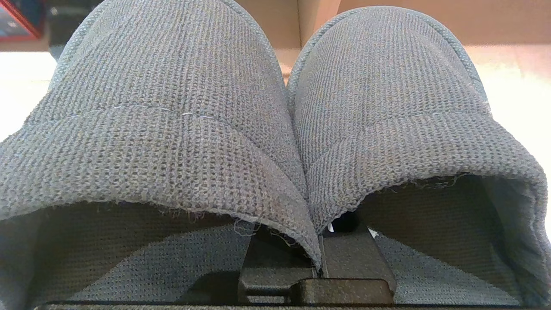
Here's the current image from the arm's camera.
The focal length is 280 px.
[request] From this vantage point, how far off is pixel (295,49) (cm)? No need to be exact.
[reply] 66
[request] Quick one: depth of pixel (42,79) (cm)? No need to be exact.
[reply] 66
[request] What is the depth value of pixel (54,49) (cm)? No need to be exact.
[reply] 67
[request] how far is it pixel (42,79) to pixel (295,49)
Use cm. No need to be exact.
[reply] 61
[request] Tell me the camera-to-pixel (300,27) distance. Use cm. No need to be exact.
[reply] 68
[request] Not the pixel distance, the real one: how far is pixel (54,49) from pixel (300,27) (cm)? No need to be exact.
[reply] 60
